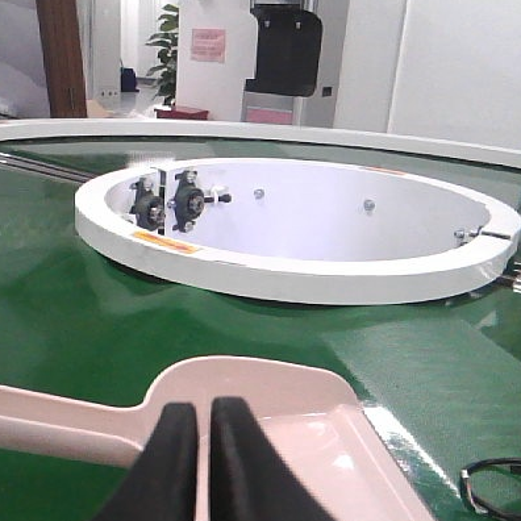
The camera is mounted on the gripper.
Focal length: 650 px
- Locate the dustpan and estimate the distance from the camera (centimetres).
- (304, 412), 44.2 cm
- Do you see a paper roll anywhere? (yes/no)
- no
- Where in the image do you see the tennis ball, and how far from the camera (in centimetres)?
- I can't tell, because I don't see any tennis ball.
